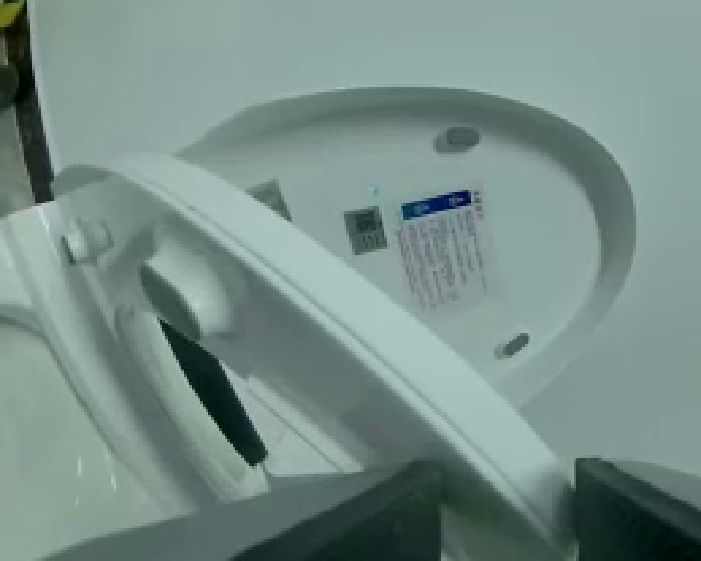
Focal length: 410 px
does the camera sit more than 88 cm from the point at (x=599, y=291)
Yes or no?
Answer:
no
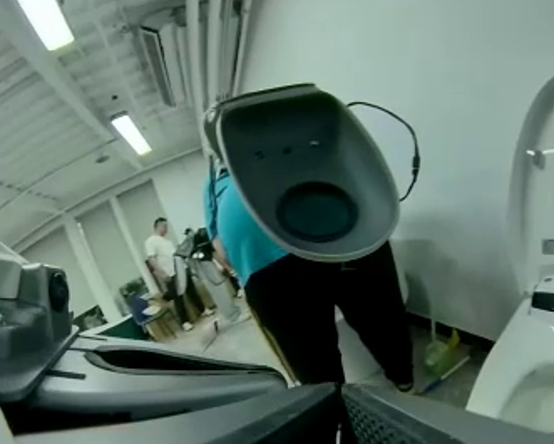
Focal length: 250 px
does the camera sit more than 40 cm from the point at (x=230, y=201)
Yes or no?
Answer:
yes
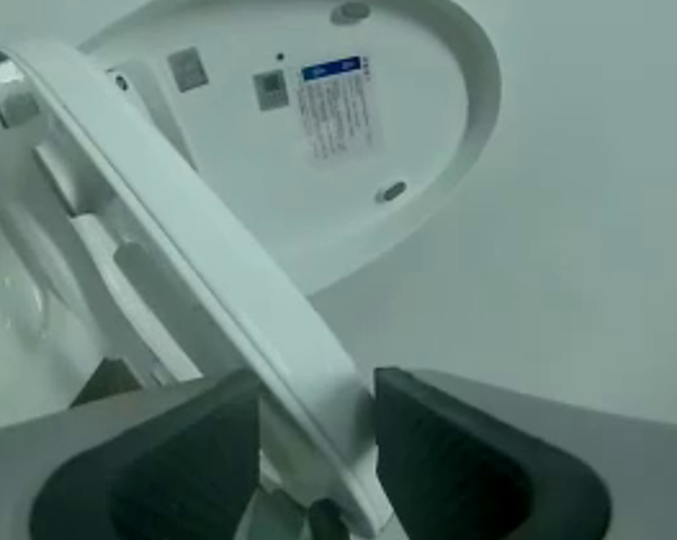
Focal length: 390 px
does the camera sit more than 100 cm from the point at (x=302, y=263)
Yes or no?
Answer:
no
